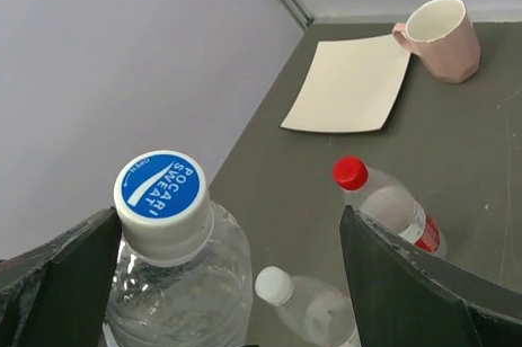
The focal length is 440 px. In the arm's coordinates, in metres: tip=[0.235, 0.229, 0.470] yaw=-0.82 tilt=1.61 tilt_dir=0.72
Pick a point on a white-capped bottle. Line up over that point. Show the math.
White-capped bottle: pixel (308, 305)
Going straight down, the gripper lands at: (231, 217)
Offset right in the picture ~ -0.119 m (measured in the arm's xy plane; from this camera angle, the point appears right of the landing spot)
Offset up in the picture ~ 0.101 m (measured in the arm's xy plane; from this camera angle, the point appears below the landing spot)
Picture right, in the arm's axes = (cos(yaw), sin(yaw)) = (cos(-0.82), sin(-0.82)) = (0.682, -0.731)
Picture up, in the arm's axes = (-sin(yaw), cos(yaw)) = (0.731, 0.682)
Move = offset right * picture right + offset up * picture up = -0.119 * (0.682, -0.731) + 0.101 * (0.731, 0.682) = (-0.007, 0.156) m
Goal = tip + move = (0.235, 0.229) + (-0.007, 0.156) = (0.228, 0.385) m
Length of the move = sqrt((-0.007)**2 + 0.156**2) = 0.156 m
Lined up already (within 0.02 m)? 0.156 >= 0.02, so no
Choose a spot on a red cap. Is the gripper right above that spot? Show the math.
Red cap: pixel (348, 171)
Going straight down, the gripper lands at: (231, 217)
Offset right in the picture ~ -0.030 m (measured in the arm's xy plane; from this camera angle, the point appears right of the landing spot)
Offset up in the picture ~ 0.192 m
Picture right, in the arm's axes = (cos(yaw), sin(yaw)) = (cos(-0.82), sin(-0.82)) = (0.682, -0.731)
Picture up, in the arm's axes = (-sin(yaw), cos(yaw)) = (0.731, 0.682)
Move = offset right * picture right + offset up * picture up = -0.030 * (0.682, -0.731) + 0.192 * (0.731, 0.682) = (0.120, 0.153) m
Goal = tip + move = (0.235, 0.229) + (0.120, 0.153) = (0.355, 0.382) m
Length of the move = sqrt(0.120**2 + 0.153**2) = 0.194 m
Lined up (within 0.02 m)? 0.194 >= 0.02, so no
